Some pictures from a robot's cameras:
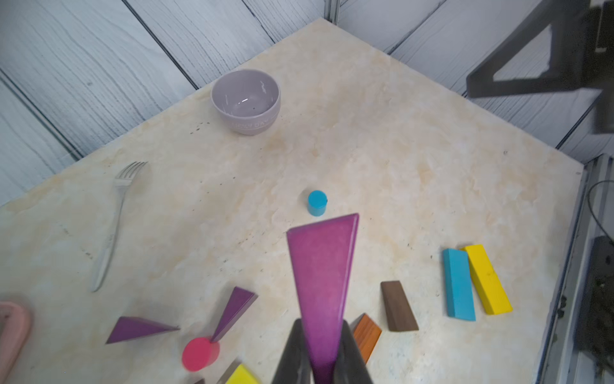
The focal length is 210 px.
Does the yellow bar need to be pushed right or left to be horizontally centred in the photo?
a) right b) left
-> b
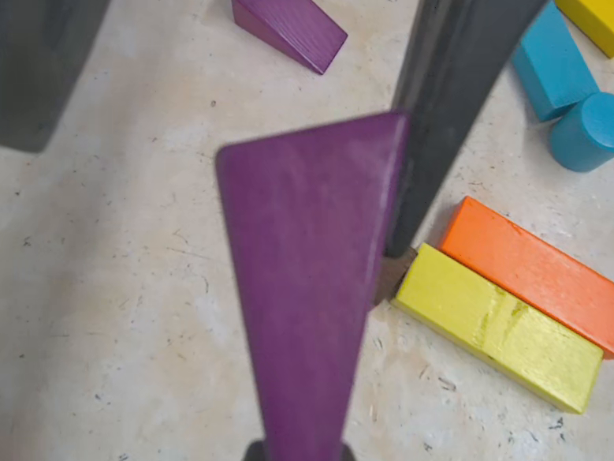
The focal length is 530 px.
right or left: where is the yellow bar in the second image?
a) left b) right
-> b
